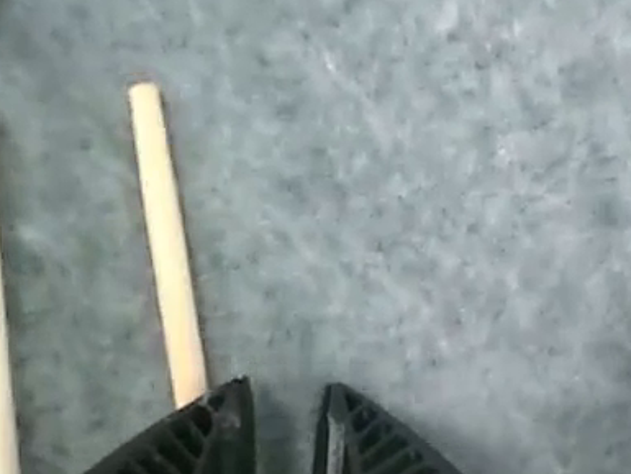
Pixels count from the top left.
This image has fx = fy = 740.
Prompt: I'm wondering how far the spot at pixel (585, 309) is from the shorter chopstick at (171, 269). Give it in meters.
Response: The segment joining the shorter chopstick at (171, 269) and the spot at pixel (585, 309) has a length of 0.068 m.

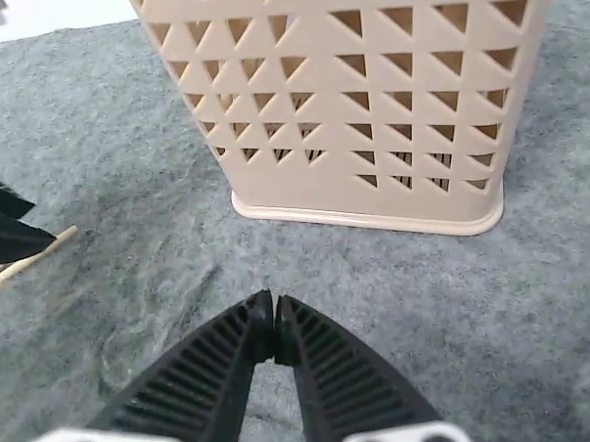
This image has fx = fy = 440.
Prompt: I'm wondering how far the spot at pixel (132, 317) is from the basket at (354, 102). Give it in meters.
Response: The segment joining the basket at (354, 102) and the spot at pixel (132, 317) has a length of 0.145 m.

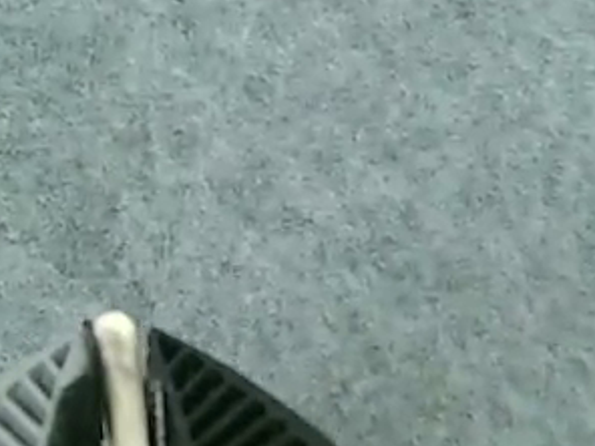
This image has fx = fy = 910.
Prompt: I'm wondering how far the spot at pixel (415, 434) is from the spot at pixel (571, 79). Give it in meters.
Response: The segment joining the spot at pixel (571, 79) and the spot at pixel (415, 434) has a length of 0.129 m.

